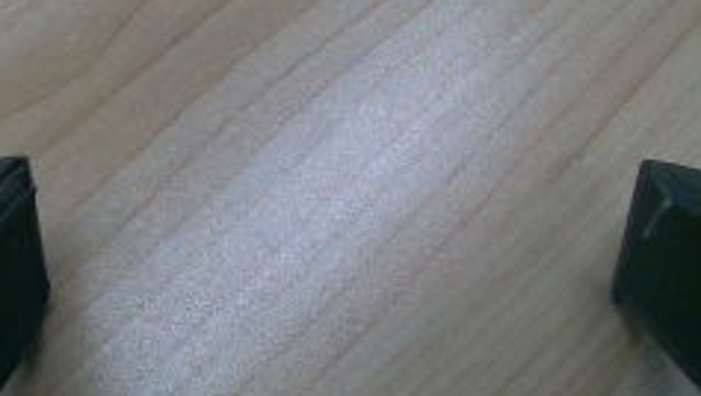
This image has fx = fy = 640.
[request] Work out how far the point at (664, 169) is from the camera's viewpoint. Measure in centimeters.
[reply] 8.8
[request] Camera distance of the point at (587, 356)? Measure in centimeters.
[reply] 10.3
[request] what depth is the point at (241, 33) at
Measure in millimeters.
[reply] 119
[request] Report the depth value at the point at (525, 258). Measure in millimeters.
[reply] 108
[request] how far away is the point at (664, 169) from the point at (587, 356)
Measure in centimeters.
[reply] 3.2
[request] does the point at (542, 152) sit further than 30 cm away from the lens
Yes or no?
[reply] no
